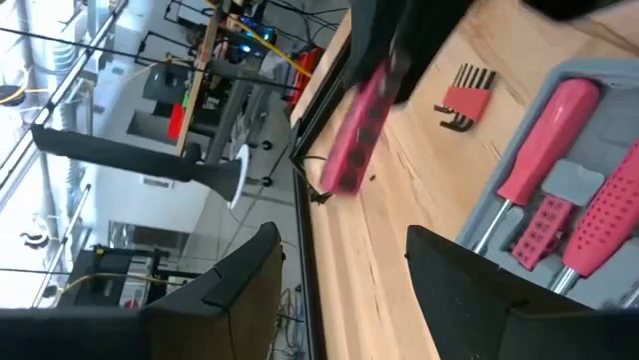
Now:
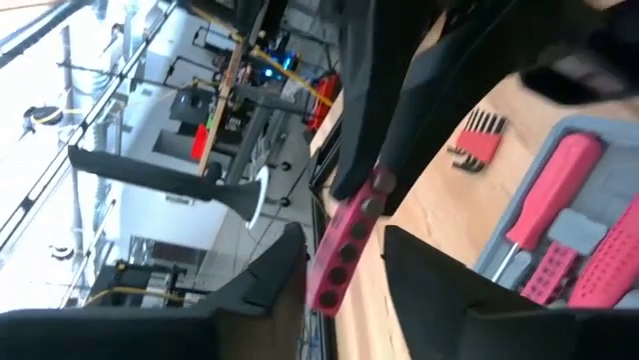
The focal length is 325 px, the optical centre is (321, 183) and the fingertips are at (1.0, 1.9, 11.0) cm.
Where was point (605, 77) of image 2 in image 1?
out of view
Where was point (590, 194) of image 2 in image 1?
[587, 142]
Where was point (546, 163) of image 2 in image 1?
[540, 113]
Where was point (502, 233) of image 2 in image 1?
[493, 190]
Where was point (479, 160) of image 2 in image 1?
[468, 118]
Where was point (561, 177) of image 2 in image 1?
[556, 127]
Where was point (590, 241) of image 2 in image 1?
[587, 191]
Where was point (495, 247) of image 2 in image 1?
[486, 205]
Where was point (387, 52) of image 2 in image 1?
out of view
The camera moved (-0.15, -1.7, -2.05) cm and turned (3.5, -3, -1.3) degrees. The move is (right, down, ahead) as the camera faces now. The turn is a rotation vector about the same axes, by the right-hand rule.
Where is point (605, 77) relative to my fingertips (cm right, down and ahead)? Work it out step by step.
Same point in image 1: out of view, so can't triangulate
Estimated depth ≈ 12.8 cm
Right of the camera ≈ 11.4 cm
Down from the camera ≈ -4.2 cm
Offset = (right, down, depth) - fingertips = (11.4, -4.2, 12.8) - (1.0, 1.9, 11.0) = (10.4, -6.1, 1.8) cm
Would closing now pinch that exact spot? no
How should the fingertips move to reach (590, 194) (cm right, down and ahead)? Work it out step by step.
Same point in image 1: (587, 142)
Lens distortion: small
With the camera's turn undone = (587, 142) rotated by (-3.5, 3, 1.3) degrees = (616, 167)
Shift in y = 167 - 194 = -27 px
Pixels from centre = 167 - 183 = -16 px
Depth = (focal length × move down - pixels from centre × move ahead) / shift = (325 × (-1.7) - (-16) × (-2.05)) / (-27) = (-552.5 - 32.8) / (-27) = -585.3 / (-27) = 21.7 cm
Right of the camera ≈ 18.2 cm
Down from the camera ≈ 0.8 cm
Offset = (right, down, depth) - fingertips = (18.2, 0.8, 21.7) - (1.0, 1.9, 11.0) = (17.2, -1.1, 10.7) cm
Would closing now pinch that exact spot? no
